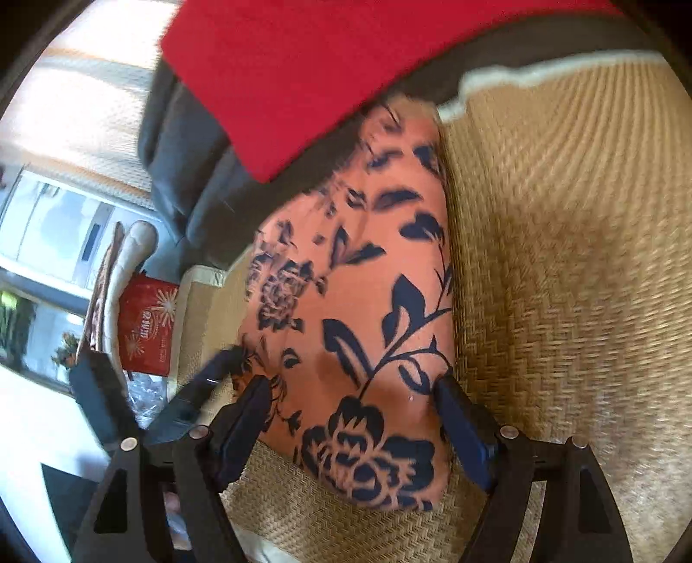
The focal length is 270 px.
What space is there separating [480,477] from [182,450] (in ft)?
0.316

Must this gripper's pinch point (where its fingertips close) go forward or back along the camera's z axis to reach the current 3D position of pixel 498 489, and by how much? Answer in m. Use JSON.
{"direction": "back", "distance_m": 0.080}

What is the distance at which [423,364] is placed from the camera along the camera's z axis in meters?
0.119

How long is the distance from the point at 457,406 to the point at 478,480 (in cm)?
3.2

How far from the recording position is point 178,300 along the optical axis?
742 millimetres

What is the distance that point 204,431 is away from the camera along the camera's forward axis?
0.074 metres

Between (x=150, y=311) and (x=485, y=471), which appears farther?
(x=150, y=311)

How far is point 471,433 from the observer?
0.076 metres

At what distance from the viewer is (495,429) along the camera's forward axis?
73 millimetres

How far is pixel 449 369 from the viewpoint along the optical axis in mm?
117

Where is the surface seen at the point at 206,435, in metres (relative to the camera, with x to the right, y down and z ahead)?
(-0.047, 0.046, 0.072)

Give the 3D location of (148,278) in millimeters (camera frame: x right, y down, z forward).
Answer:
(-650, -68, 698)

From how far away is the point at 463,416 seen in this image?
8.4cm

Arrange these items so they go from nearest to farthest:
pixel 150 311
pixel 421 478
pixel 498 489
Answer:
pixel 498 489
pixel 421 478
pixel 150 311

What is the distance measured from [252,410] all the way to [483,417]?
87mm

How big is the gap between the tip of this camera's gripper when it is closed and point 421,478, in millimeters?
66

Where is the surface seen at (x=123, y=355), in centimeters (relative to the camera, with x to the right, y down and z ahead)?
(-70.9, 18.0, 61.3)

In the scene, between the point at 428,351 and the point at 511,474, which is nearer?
the point at 511,474

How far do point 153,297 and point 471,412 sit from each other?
919 millimetres

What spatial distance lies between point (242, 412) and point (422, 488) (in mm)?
92

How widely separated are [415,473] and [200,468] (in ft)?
0.318

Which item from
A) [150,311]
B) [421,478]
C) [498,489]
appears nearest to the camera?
[498,489]

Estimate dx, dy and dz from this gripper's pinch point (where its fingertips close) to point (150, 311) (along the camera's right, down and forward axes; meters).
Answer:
(-0.638, 0.003, 0.565)

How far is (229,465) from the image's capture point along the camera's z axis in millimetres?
68

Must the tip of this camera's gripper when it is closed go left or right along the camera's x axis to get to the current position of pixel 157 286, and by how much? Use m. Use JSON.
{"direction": "left", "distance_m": 0.623}

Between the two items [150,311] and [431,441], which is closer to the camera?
[431,441]

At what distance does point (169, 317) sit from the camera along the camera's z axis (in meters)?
0.743
